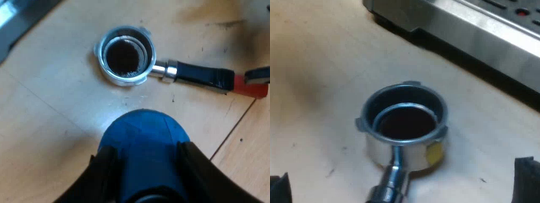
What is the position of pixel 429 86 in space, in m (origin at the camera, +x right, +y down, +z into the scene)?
(0.022, -0.014, 0.297)

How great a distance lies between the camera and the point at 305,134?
26.2 cm

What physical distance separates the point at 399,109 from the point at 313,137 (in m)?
0.074

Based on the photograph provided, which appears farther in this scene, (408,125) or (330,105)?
(330,105)

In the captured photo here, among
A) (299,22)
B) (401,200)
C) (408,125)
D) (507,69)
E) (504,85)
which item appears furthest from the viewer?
(299,22)

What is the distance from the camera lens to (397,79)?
303 millimetres

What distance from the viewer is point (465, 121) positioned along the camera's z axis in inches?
10.56

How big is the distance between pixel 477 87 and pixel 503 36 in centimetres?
5.3

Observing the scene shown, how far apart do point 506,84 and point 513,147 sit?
0.226ft

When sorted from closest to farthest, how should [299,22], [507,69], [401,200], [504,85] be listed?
1. [401,200]
2. [507,69]
3. [504,85]
4. [299,22]

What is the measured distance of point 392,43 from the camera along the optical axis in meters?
0.339

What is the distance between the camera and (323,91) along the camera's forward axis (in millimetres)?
295

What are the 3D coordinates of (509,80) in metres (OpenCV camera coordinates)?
(0.085, -0.017, 0.270)

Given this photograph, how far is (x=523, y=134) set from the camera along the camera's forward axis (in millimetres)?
258

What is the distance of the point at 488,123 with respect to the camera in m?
0.266

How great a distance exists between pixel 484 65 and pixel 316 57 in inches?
6.38

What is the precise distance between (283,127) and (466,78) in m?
0.166

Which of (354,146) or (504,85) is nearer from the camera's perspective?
(354,146)

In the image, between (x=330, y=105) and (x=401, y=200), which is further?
(x=330, y=105)

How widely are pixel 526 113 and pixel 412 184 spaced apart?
0.114 meters

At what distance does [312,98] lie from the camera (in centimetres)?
28.9

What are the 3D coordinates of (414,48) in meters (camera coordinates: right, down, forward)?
(0.010, -0.053, 0.333)

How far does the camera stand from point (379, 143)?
0.686ft
